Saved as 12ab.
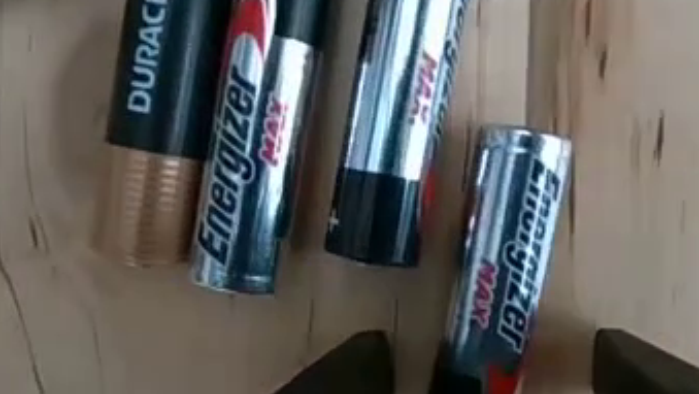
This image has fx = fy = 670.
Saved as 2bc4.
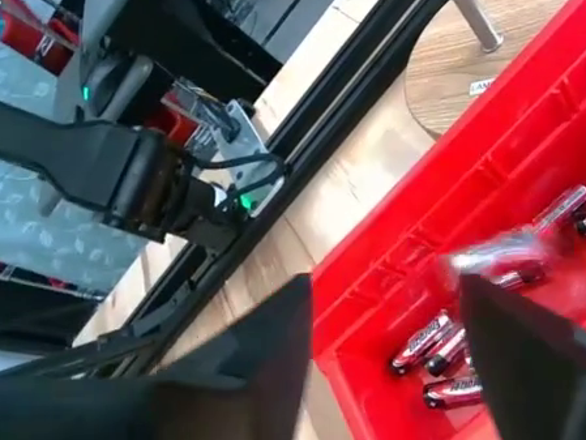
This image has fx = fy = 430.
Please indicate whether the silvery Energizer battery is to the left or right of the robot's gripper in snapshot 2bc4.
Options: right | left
right
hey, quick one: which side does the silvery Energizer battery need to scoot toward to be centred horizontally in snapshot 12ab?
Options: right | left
left
